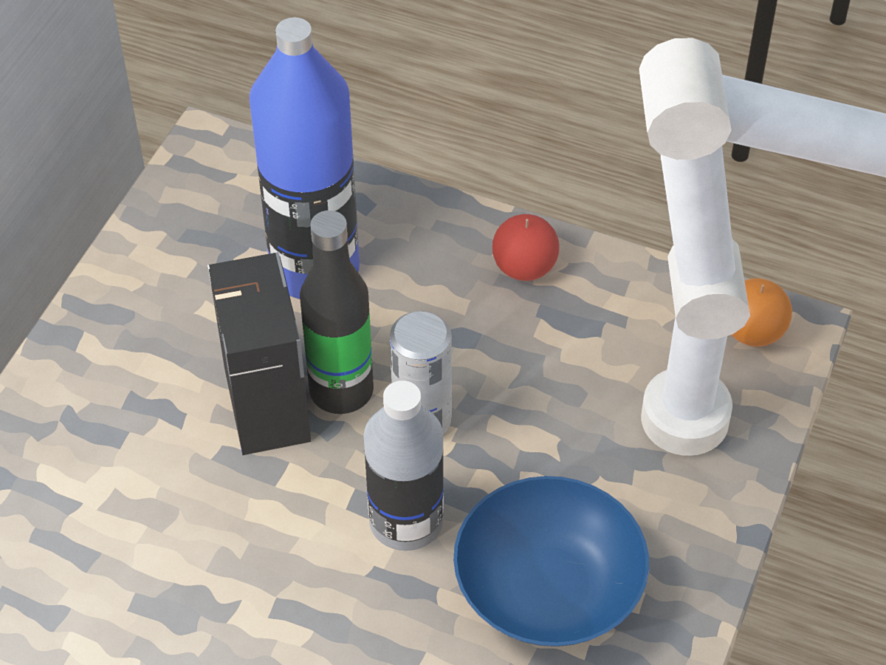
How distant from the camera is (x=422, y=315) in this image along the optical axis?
5.250ft

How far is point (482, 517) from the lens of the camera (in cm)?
159.4

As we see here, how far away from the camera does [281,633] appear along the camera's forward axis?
5.124ft

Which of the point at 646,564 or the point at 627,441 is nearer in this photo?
the point at 646,564

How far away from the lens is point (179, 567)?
5.255ft

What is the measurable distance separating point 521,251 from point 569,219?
1193 millimetres

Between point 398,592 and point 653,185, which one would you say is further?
point 653,185

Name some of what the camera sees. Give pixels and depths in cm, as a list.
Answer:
- bottle (404, 470): 151.1 cm

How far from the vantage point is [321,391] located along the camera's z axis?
5.512ft

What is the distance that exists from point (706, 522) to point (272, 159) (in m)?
0.499

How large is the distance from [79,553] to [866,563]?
1306 mm

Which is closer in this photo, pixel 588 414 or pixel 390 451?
pixel 390 451

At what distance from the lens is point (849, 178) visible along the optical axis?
2.987 meters

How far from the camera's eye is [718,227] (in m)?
1.450

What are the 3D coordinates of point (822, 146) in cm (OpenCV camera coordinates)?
(28.4, -13.9, 138.2)

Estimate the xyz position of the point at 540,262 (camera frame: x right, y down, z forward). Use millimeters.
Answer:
(92, -66, 1758)

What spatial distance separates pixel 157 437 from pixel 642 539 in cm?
45.2

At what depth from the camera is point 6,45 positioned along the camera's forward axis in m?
1.710
